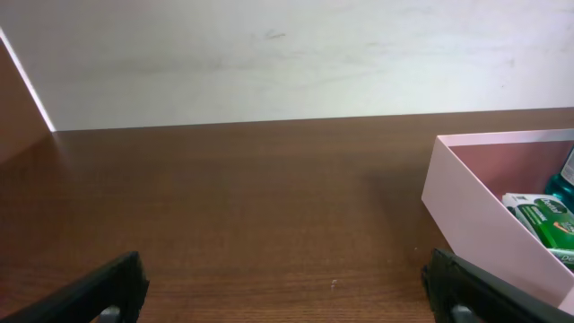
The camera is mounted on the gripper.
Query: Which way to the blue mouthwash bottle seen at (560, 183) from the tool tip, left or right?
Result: right
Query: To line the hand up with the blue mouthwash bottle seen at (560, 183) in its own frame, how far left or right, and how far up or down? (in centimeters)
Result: 32.1 cm to the right and 9.9 cm down
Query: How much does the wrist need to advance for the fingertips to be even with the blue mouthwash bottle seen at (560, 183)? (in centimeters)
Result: 22.3 cm
